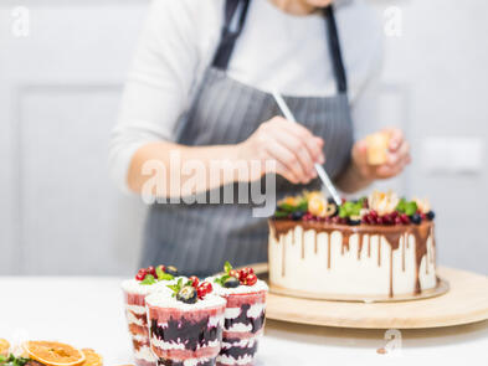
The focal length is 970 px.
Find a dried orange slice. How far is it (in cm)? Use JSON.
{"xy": [54, 354], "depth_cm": 99.2}
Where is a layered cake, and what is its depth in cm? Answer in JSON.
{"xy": [353, 247], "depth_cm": 123.5}
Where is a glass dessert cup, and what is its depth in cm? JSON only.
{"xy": [241, 326], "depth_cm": 96.5}
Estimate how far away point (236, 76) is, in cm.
152.6
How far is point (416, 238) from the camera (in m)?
1.24
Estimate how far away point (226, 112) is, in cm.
151.5
